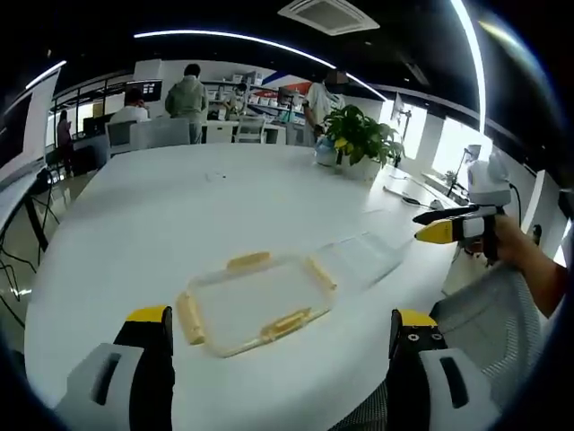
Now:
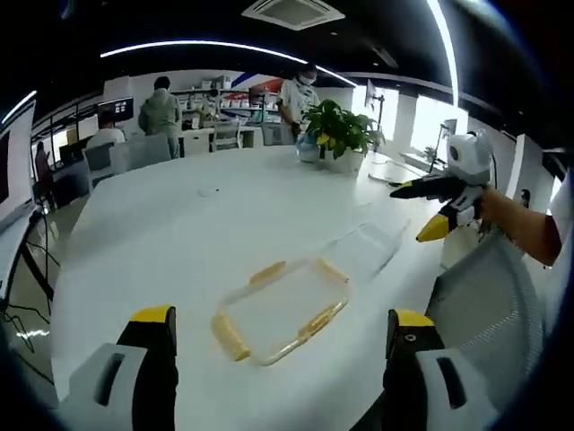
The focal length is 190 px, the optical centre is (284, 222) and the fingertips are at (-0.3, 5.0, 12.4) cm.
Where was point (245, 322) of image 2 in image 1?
[212, 307]
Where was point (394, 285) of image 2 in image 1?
[389, 299]
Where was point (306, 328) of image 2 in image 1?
[271, 327]
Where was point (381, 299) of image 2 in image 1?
[369, 313]
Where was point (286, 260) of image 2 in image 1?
[271, 252]
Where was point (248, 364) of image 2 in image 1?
[204, 351]
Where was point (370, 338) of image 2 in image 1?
[355, 353]
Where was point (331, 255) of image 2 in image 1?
[322, 257]
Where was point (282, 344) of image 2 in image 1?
[244, 338]
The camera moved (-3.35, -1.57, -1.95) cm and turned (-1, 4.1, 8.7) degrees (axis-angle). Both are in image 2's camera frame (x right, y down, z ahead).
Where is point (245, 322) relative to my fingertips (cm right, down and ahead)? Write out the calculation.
Same point in image 1: (212, 307)
Lens distortion: too large to triangulate
Estimated depth: about 21.4 cm
Right of the camera: about -5.0 cm
Down from the camera: about 12.7 cm
From the fingertips = (right, down, depth) - fingertips = (-5.0, 12.7, 21.4) - (-0.3, 5.0, 12.4) = (-4.7, 7.7, 9.0) cm
If I closed now, would that point be between the fingertips? no
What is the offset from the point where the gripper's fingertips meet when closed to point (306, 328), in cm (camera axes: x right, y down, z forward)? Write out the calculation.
Same point in image 1: (271, 327)
Lens distortion: significant, but it mostly cancels in the depth
Corrected for the turn = (271, 327) rotated by (1, -4.1, -8.7) degrees = (273, 325)
Parallax in x = 273 - 306 = -33 px
Pixels from centre = 273 - 284 = -11 px
Depth = (focal length * move right - pixels from centre * move ahead) / parallax = (190 * (-3.35) - (-11) * (-1.95)) / (-33) = (-636.5 - 21.45) / (-33) = -657.95 / (-33) = 19.9 cm
Right of the camera: about 2.5 cm
Down from the camera: about 12.5 cm
From the fingertips = (right, down, depth) - fingertips = (2.5, 12.5, 19.9) - (-0.3, 5.0, 12.4) = (2.8, 7.5, 7.5) cm
If I closed now, would that point be between the fingertips? no
